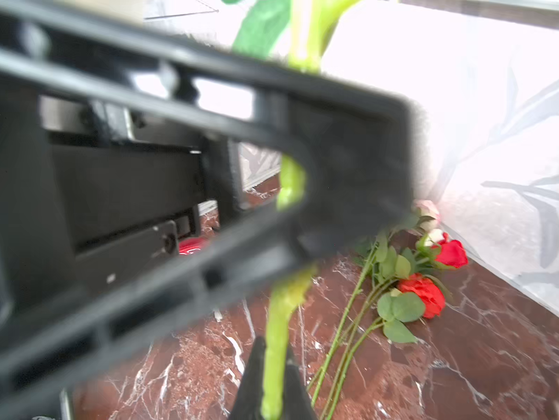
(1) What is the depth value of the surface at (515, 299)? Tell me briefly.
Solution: 46 cm.
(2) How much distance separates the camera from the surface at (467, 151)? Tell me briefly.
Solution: Somewhere near 47 cm.
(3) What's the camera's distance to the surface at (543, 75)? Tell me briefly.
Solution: Somewhere near 36 cm.
